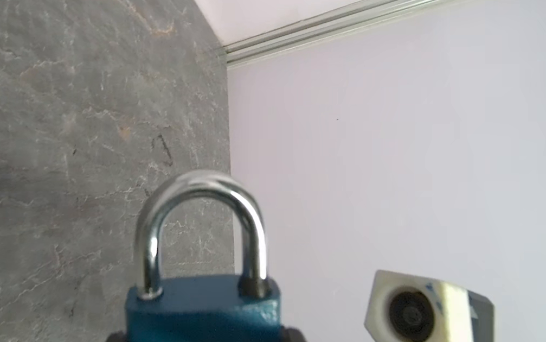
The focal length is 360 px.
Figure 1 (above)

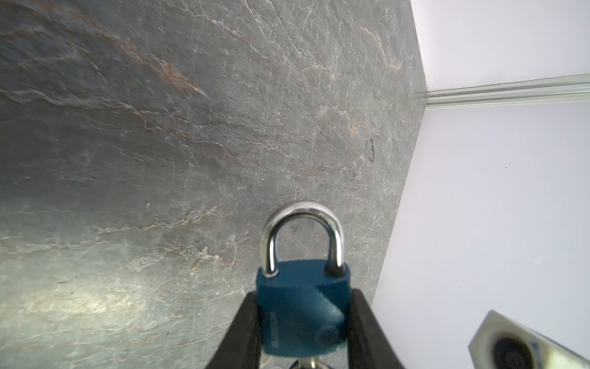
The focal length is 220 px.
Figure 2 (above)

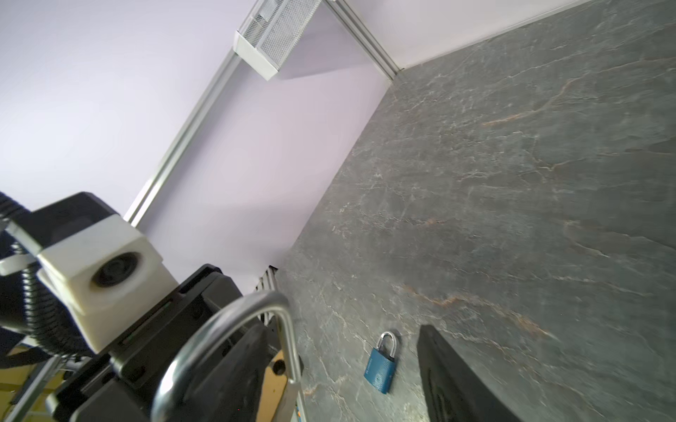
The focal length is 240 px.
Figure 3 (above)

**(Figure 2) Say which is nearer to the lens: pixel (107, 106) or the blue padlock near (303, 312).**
blue padlock near (303, 312)

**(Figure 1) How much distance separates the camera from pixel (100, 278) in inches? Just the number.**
11.2

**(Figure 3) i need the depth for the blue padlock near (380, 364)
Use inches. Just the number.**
11.8

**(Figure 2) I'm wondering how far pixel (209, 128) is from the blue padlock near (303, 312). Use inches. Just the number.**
5.4

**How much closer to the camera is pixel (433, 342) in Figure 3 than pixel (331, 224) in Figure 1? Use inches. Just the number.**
22.3

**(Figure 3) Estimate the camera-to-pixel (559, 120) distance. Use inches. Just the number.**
11.3

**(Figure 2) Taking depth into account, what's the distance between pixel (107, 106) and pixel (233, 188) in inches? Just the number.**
3.8

